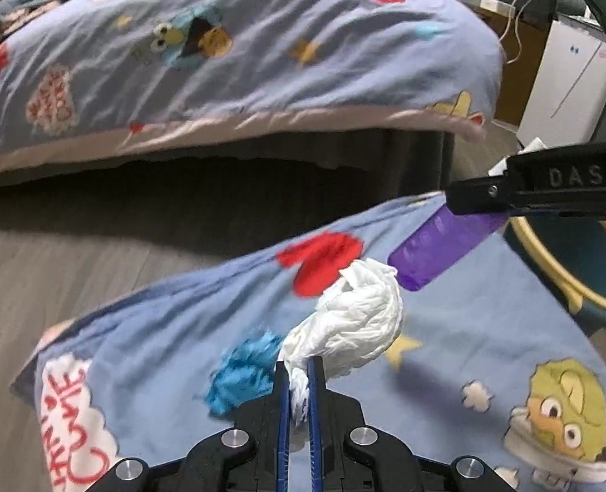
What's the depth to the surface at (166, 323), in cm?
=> About 27cm
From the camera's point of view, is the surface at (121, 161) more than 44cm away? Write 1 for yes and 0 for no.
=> 1
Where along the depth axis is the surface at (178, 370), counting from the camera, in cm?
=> About 25cm
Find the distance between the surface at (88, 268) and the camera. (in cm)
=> About 61cm
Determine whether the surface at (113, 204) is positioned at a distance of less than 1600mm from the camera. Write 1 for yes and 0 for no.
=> 1
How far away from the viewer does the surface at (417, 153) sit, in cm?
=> About 56cm
